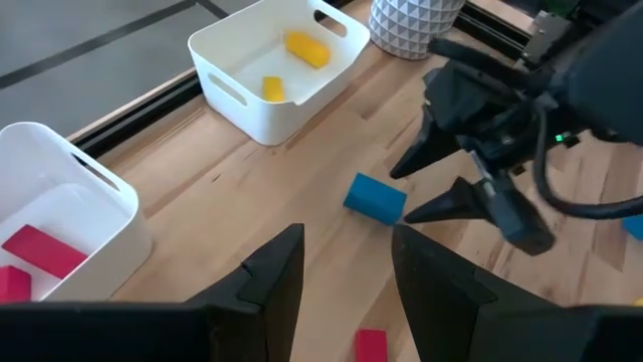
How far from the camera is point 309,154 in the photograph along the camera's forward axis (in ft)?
1.324

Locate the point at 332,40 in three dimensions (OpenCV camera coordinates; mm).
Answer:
(12, -204, 463)

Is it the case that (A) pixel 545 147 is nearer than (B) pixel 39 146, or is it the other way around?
(A) pixel 545 147

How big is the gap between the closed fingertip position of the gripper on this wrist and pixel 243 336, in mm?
69

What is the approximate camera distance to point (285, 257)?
0.256ft

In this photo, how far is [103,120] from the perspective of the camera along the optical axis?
36.4cm

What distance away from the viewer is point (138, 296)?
0.951ft

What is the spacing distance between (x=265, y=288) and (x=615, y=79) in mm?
204

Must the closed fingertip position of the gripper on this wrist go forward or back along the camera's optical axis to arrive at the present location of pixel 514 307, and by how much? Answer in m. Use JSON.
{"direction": "back", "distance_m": 0.051}

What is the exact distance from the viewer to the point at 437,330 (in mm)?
76

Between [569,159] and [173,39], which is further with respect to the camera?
[173,39]

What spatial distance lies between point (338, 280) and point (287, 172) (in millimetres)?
136

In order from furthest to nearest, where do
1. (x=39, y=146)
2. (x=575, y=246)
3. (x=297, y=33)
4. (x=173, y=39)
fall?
(x=173, y=39), (x=297, y=33), (x=575, y=246), (x=39, y=146)

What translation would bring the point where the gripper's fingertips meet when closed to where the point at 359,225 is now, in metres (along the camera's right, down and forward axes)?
(0.030, 0.027, 0.255)

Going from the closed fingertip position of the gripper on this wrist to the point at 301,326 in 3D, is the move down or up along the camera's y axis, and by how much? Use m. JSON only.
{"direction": "down", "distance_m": 0.113}

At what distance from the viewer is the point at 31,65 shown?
1.529 metres

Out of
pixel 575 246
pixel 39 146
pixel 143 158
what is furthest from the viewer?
pixel 575 246

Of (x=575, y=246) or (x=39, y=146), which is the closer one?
(x=39, y=146)

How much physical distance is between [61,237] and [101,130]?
0.398 feet

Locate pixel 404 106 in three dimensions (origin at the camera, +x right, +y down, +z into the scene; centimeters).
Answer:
(11.9, -11.5, 47.9)

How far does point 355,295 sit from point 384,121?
0.798 feet

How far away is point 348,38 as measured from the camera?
1.452 ft

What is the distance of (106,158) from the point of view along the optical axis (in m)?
0.354

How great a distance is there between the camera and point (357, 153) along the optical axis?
417mm

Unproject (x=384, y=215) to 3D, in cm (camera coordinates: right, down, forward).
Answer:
(6.6, 3.4, 35.4)

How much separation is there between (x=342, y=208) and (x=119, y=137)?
26.4 cm

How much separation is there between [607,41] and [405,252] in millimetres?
169
